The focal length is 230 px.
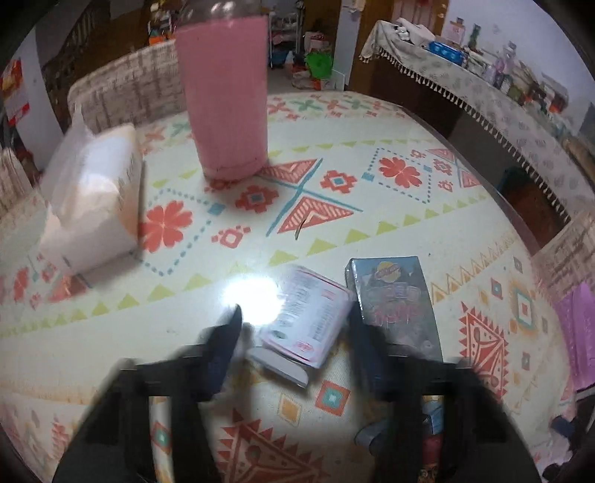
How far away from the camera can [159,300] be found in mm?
140

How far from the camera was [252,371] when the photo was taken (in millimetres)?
122

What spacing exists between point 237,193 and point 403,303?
0.161 m

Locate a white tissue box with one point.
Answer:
(89, 200)

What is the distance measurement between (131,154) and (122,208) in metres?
0.075

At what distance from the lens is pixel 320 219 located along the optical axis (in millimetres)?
185

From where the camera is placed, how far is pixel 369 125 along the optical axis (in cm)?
28.7

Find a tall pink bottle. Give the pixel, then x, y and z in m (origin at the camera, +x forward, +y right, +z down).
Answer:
(227, 104), at (0.138, -0.051, -0.105)

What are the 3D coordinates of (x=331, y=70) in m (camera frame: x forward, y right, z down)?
(2.141, 0.425, -2.144)

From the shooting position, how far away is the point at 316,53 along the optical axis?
77.87 inches

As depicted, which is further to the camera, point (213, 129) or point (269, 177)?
point (269, 177)

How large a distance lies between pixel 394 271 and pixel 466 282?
0.293 ft

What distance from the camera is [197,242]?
0.548ft

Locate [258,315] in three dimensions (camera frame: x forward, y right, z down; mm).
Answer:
(141, -25, 44)

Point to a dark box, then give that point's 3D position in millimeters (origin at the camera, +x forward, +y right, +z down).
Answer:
(394,301), at (132, 61, 34)

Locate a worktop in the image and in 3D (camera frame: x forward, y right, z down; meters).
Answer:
(372,222), at (0.188, 0.065, -0.021)

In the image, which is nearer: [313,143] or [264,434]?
[264,434]

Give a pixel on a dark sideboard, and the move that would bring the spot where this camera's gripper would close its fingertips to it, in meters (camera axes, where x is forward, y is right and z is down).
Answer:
(477, 141), offset (0.931, 1.233, -0.757)

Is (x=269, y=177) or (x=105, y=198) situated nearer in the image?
(x=105, y=198)

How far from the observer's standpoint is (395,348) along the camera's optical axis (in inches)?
3.14

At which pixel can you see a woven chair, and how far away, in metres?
[130,93], 0.377 metres

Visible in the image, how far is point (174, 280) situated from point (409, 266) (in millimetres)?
169

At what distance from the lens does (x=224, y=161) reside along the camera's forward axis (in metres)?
0.181
